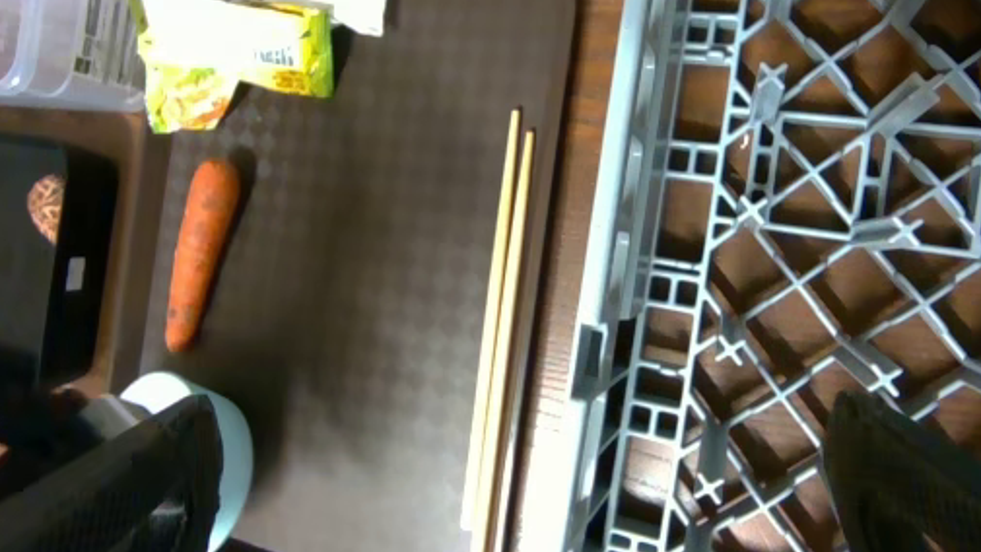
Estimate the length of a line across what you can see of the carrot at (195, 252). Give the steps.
Actual size ≈ 12.9 cm
Edge pixels: (167, 341), (225, 159)
Size in pixels = √((225 - 167)² + (341 - 159)²) = 191 px
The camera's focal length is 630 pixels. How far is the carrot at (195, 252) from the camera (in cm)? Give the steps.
Distance = focal length · actual size / size in pixels = 630 · 12.9 / 191 = 42.5 cm
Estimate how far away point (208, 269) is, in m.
0.414
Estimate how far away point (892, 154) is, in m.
0.294
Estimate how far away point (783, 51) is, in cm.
31.7
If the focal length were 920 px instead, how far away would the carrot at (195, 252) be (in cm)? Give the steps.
Distance = focal length · actual size / size in pixels = 920 · 12.9 / 191 = 62.1 cm
